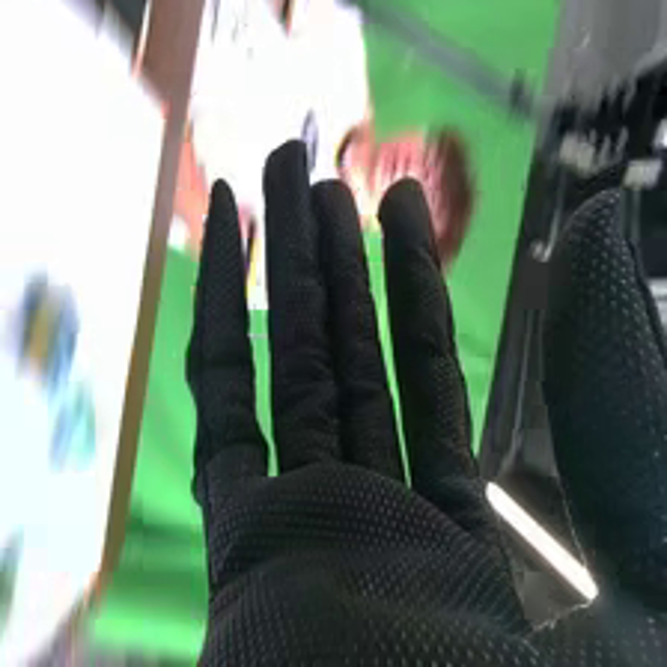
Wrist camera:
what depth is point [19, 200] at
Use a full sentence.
Looking through the camera, point [19, 200] is about 0.7 feet away.
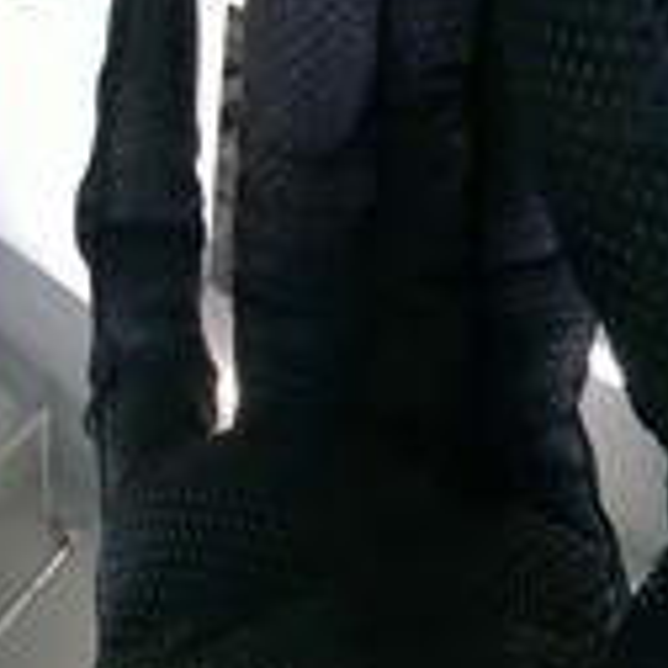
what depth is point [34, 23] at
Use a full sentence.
Looking through the camera, point [34, 23] is about 9.8 feet away.
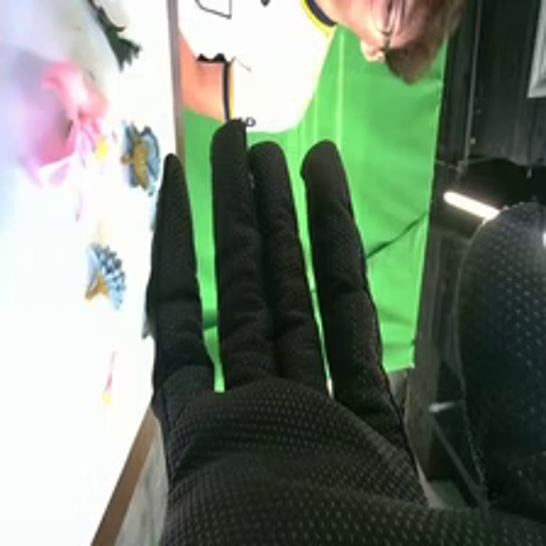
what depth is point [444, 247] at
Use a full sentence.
Looking through the camera, point [444, 247] is about 8.6 feet away.
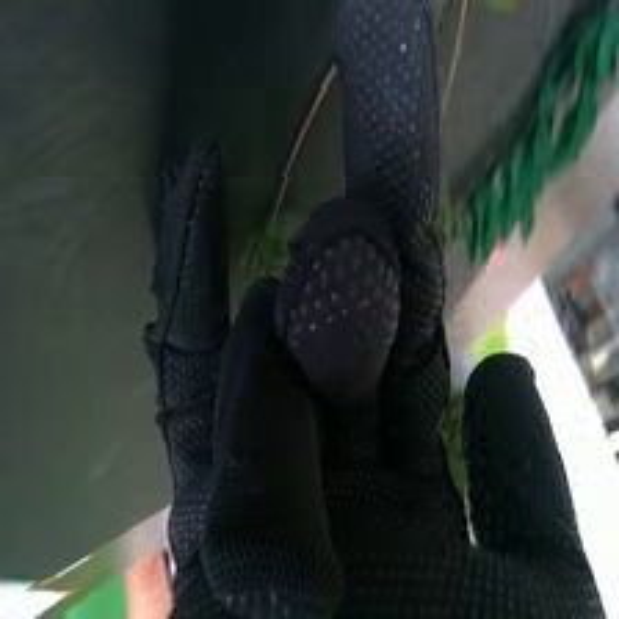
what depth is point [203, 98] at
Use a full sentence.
Looking through the camera, point [203, 98] is about 0.4 feet away.
